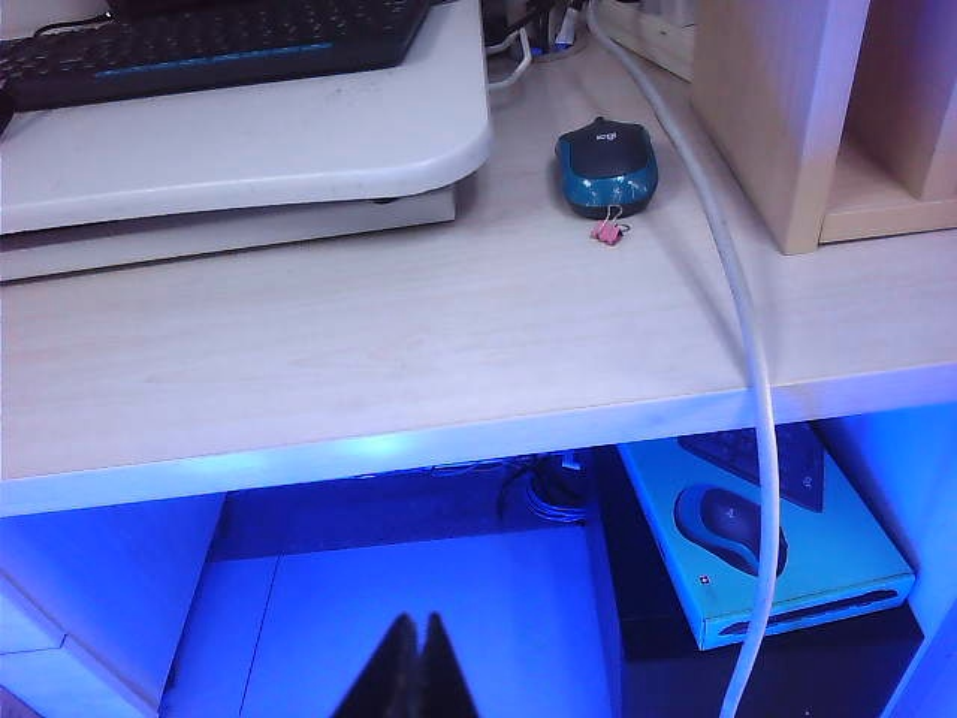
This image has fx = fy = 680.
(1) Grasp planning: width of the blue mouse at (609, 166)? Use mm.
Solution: 58 mm.
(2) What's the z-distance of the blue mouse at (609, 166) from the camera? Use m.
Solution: 0.381 m.
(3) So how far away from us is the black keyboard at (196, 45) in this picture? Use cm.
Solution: 48.5 cm.
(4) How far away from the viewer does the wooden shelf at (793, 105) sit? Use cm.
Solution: 31.4 cm.
